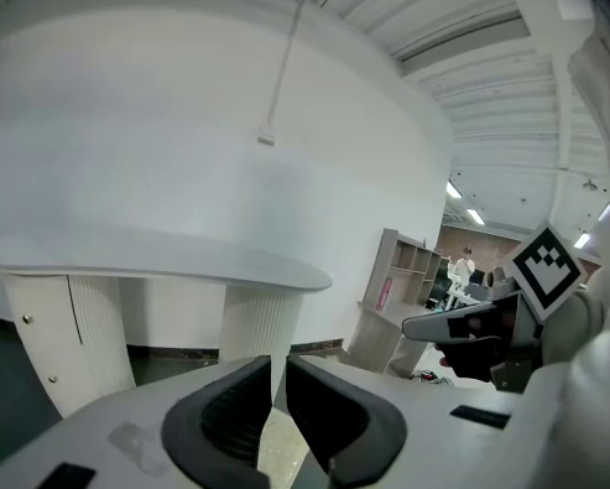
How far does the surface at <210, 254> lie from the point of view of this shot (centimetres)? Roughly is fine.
around 56 centimetres
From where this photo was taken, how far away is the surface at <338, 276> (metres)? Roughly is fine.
around 1.27 metres
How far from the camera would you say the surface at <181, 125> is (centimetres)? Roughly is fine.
around 69 centimetres
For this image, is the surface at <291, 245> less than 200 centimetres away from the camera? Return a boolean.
true
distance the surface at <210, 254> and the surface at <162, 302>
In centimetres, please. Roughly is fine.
around 53 centimetres
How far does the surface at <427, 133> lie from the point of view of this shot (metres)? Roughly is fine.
around 1.52 metres
